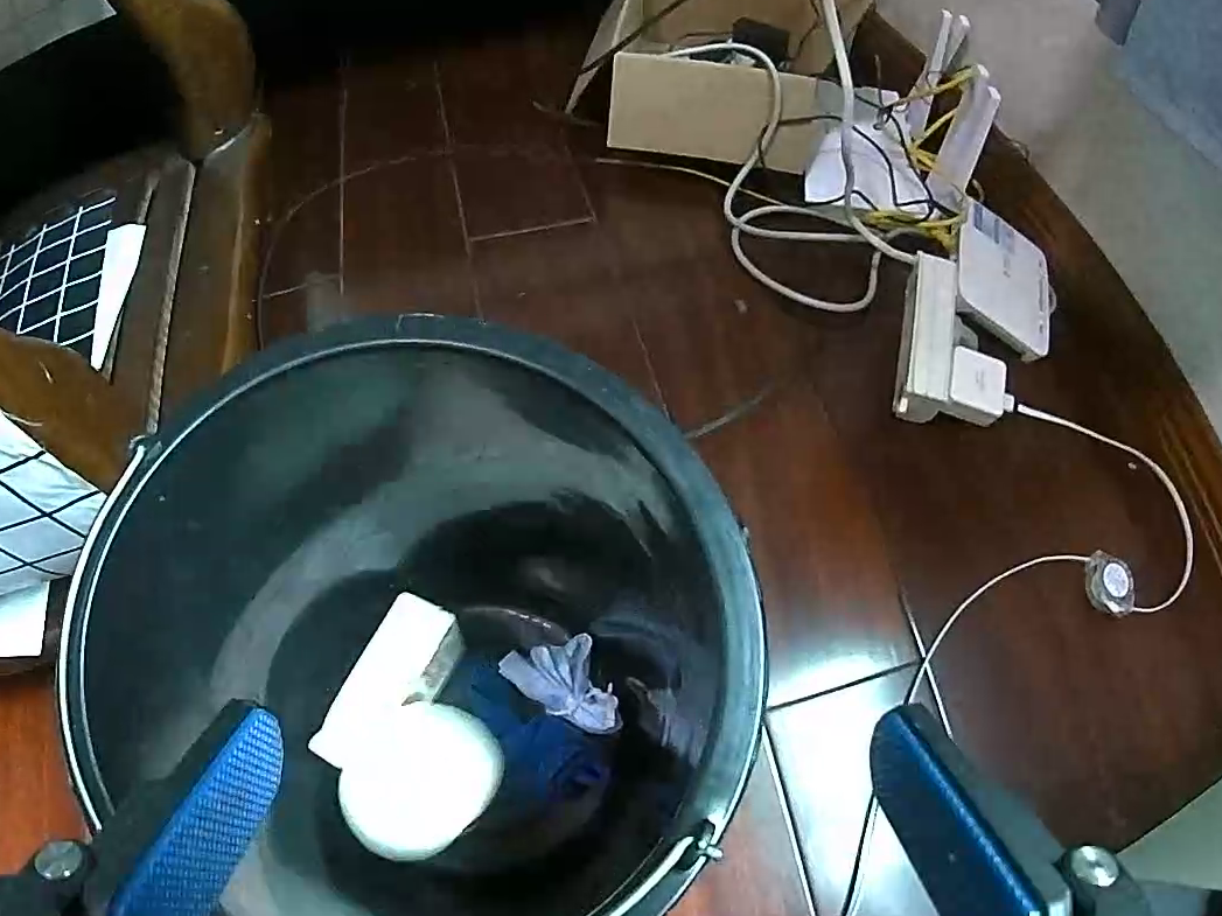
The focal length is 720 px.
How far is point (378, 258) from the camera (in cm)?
60.7
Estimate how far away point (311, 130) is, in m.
0.710
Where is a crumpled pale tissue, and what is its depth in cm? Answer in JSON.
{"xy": [566, 679], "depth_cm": 40.9}
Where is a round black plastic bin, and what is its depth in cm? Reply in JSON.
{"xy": [718, 561], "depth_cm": 21.7}
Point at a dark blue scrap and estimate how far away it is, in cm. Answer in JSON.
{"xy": [554, 761], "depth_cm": 39.8}
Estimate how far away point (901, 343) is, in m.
0.543
